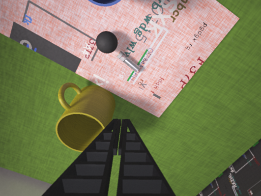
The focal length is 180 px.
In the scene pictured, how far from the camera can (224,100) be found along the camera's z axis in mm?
401

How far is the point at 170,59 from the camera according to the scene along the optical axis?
1.193ft

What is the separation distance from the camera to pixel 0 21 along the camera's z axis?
0.355 metres

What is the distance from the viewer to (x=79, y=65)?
1.262 feet

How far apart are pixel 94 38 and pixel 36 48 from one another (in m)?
0.121

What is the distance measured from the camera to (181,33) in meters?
0.337

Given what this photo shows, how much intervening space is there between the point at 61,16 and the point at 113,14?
0.096 metres

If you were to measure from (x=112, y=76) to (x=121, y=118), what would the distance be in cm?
11.2

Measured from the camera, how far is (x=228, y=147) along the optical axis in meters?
0.466

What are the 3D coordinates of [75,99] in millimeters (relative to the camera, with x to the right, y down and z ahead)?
(-106, 4, 362)

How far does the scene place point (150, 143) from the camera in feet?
1.566

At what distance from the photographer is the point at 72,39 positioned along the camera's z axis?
0.360 meters

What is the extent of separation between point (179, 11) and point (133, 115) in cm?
24.4

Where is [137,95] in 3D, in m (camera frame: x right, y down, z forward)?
(0.017, -0.005, 0.409)
